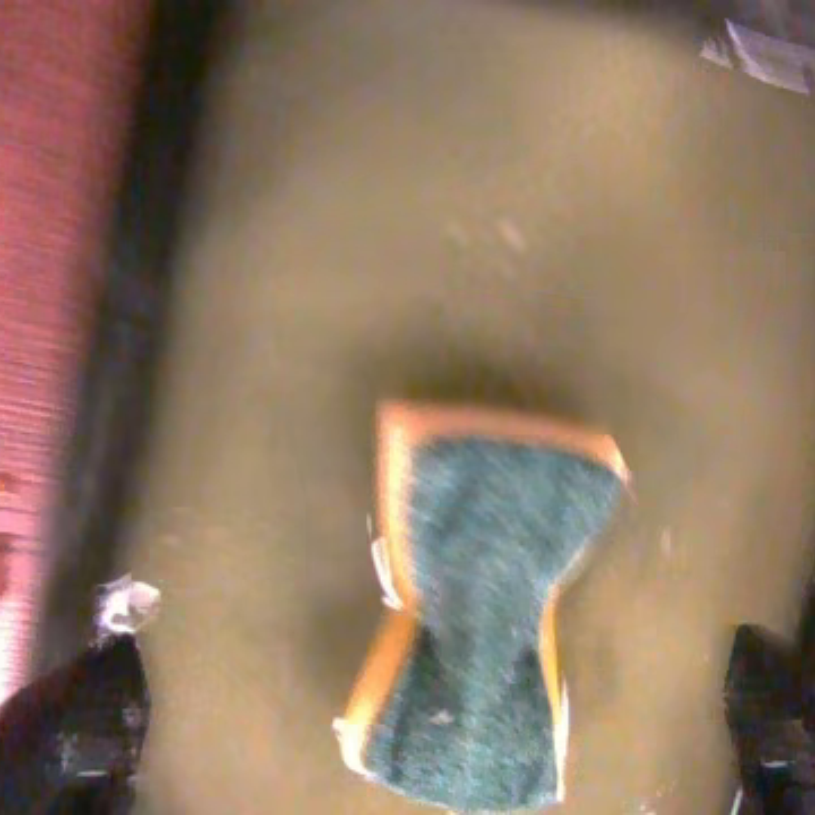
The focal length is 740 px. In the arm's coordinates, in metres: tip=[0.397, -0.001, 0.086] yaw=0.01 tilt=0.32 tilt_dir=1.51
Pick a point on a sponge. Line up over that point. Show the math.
Sponge: pixel (501, 483)
Where the gripper would land: (431, 518)
Gap right in the picture ≈ 0.015 m
Gap up in the picture ≈ 0.008 m
Picture right, in the arm's axes = (cos(yaw), sin(yaw)) = (cos(0.01), sin(0.01)) = (1.000, 0.010)
Picture up, in the arm's axes = (-sin(yaw), cos(yaw)) = (-0.010, 1.000)
Move = gap right * picture right + gap up * picture up = 0.015 * (1.000, 0.010) + 0.008 * (-0.010, 1.000) = (0.015, 0.008) m
New position = tip + move = (0.397, -0.001) + (0.015, 0.008) = (0.412, 0.007) m
Length of the move = sqrt(0.015^2 + 0.008^2) = 0.017 m
Already lined up (within 0.02 m)? 0.017 < 0.02, so yes
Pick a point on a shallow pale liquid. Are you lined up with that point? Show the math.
Shallow pale liquid: pixel (526, 216)
Where the gripper would land: (431, 518)
Gap right in the picture ≈ 0.023 m
Gap up in the picture ≈ 0.069 m
Picture right, in the arm's axes = (cos(yaw), sin(yaw)) = (cos(0.01), sin(0.01)) = (1.000, 0.010)
Picture up, in the arm's axes = (-sin(yaw), cos(yaw)) = (-0.010, 1.000)
Move = gap right * picture right + gap up * picture up = 0.023 * (1.000, 0.010) + 0.069 * (-0.010, 1.000) = (0.022, 0.069) m
New position = tip + move = (0.397, -0.001) + (0.022, 0.069) = (0.419, 0.068) m
Length of the move = sqrt(0.022^2 + 0.069^2) = 0.072 m
Lined up (within 0.02 m)? 0.072 >= 0.02, so no
